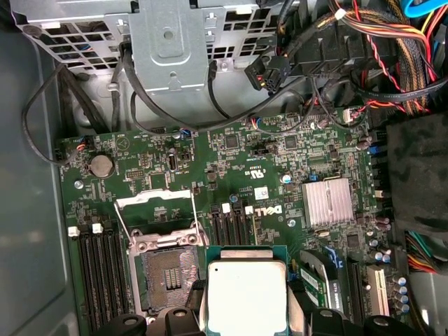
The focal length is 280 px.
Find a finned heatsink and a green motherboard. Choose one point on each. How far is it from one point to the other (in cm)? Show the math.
Finned heatsink: pixel (327, 199), depth ≈ 26.6 cm
Green motherboard: pixel (246, 175), depth ≈ 27.0 cm
Gap across the image ≈ 8.1 cm
Depth gap = 27.0 - 26.6 = 0.4 cm
Distance = sqrt(gap across the image^2 + depth gap^2) = sqrt(8.1^2 + 0.4^2) = 8.1 cm
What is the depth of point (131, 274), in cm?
25.7
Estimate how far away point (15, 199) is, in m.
0.194
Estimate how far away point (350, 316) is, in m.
0.277
